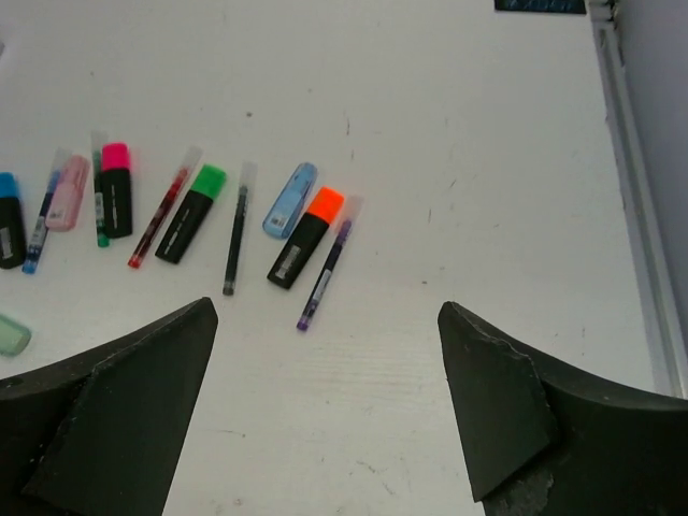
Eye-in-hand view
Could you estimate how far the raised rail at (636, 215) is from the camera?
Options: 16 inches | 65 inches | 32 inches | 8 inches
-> 16 inches
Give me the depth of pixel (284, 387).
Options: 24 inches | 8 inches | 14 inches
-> 14 inches
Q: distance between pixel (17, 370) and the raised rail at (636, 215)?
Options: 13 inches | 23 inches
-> 23 inches
